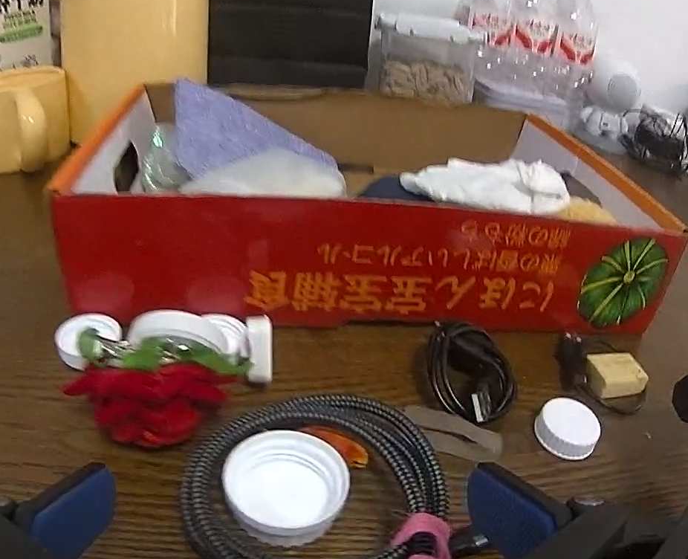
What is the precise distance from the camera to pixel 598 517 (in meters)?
0.088

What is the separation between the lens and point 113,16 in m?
0.405

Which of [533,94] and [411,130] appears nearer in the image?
[411,130]

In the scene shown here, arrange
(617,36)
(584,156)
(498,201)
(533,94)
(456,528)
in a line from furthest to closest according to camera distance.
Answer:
(617,36) > (533,94) > (584,156) > (498,201) > (456,528)

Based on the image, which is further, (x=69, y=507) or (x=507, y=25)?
(x=507, y=25)

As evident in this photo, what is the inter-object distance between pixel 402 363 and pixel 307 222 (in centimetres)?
8.0

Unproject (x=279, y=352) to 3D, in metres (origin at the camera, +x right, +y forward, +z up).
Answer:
(-0.029, 0.252, -0.033)

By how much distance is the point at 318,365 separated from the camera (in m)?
0.249

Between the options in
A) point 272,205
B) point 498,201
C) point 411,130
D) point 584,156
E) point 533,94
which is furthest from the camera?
point 533,94

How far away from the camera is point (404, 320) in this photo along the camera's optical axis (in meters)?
0.275

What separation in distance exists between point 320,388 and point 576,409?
0.116 metres

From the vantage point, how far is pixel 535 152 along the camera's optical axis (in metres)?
0.443

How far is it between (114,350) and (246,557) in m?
0.090

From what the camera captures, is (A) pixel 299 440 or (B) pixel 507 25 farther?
(B) pixel 507 25

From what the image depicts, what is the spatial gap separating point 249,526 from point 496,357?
0.139m

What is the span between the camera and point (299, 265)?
0.247 meters

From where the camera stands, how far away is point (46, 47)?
1.643 feet

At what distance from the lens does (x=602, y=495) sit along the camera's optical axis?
201 millimetres

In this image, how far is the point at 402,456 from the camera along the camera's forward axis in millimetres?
191

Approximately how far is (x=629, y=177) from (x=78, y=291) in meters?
0.631

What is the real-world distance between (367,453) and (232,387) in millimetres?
65

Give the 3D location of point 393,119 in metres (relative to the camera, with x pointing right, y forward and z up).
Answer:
(0.042, 0.449, 0.133)

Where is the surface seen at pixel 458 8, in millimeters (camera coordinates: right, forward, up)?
(158, 669, 362)
